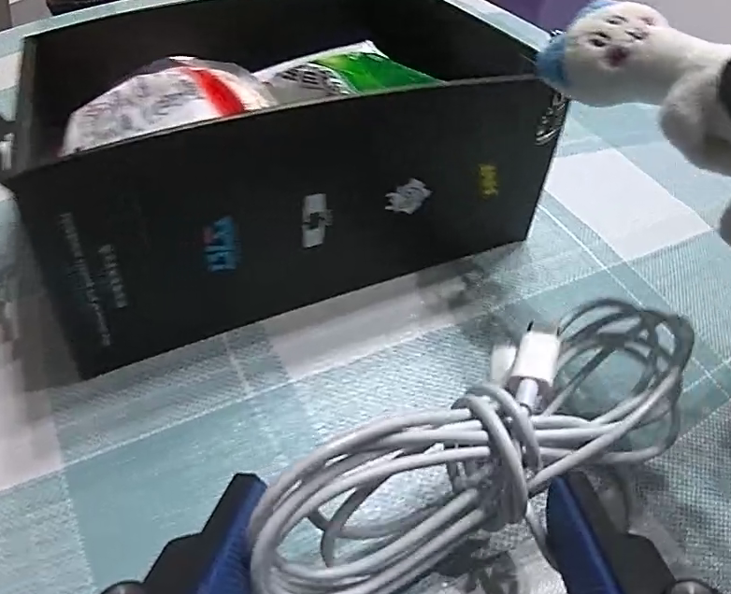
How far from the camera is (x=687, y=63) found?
118mm

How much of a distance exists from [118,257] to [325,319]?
2.88 inches

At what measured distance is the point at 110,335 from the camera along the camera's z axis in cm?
15.8

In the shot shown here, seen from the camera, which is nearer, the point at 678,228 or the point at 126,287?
the point at 126,287

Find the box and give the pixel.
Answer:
(273, 219)

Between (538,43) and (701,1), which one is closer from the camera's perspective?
(538,43)

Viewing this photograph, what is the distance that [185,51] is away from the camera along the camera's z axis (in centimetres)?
21.9

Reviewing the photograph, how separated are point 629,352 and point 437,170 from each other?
9.3 centimetres

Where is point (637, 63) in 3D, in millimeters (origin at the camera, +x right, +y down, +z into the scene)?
(69, -62, 128)

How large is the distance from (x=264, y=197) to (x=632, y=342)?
13.6 centimetres

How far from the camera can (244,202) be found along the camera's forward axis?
15.0 cm

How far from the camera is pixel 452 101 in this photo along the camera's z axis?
0.161 meters

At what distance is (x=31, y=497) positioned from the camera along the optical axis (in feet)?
0.439

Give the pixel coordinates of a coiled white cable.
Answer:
(471,459)

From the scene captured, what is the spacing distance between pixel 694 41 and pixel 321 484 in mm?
138

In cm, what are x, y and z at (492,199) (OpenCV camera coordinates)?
(4.5, -3.6, 20.3)

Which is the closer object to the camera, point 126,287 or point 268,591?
point 268,591

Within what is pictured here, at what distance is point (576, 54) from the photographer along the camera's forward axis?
0.139 m

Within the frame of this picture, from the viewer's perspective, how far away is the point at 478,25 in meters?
0.216
